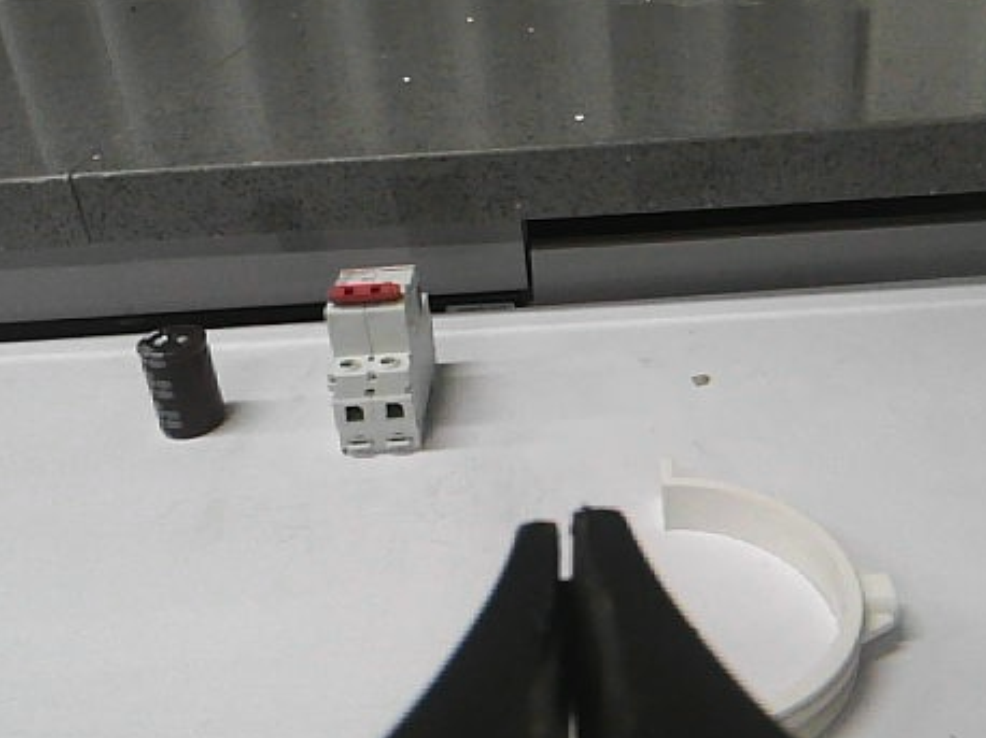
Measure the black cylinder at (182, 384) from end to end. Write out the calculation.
Physical span ≈ 5.1 cm
Edge pixels: (168, 328), (195, 435)
Span in pixels = sqrt((195 - 168)^2 + (435 - 328)^2) = 110 px
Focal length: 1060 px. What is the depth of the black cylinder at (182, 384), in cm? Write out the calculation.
Depth = focal length * physical span / span in pixels = 1060 * 5.1 / 110 = 49.1 cm
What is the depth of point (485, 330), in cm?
57.2
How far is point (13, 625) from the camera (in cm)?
39.1
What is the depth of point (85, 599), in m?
0.400
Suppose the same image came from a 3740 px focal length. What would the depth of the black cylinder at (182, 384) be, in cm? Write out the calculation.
Depth = focal length * physical span / span in pixels = 3740 * 5.1 / 110 = 173.4 cm
